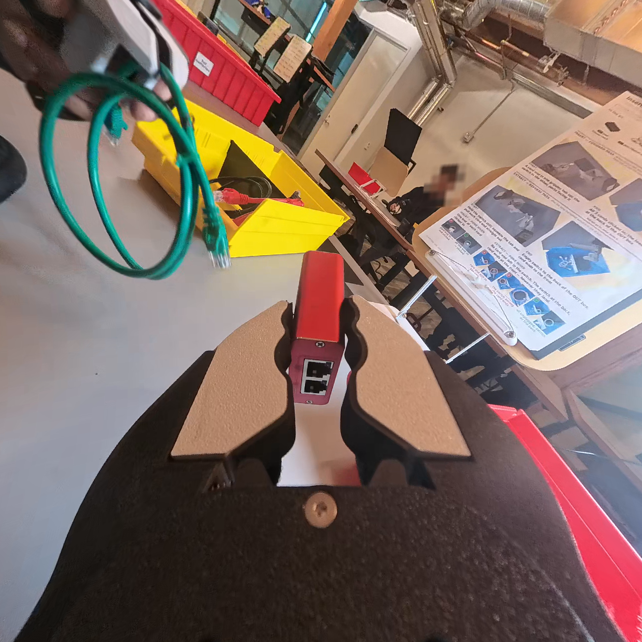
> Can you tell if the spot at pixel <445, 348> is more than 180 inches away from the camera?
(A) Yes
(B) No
B
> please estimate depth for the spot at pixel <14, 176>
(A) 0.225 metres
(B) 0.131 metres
A
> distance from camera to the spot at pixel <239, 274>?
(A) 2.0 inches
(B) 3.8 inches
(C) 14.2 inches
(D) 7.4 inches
C
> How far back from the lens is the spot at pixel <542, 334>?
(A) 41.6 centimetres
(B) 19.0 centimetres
A
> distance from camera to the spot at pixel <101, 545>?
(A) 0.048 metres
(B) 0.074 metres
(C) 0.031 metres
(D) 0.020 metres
A
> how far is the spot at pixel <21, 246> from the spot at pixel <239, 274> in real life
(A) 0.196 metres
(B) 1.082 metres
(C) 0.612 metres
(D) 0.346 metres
A
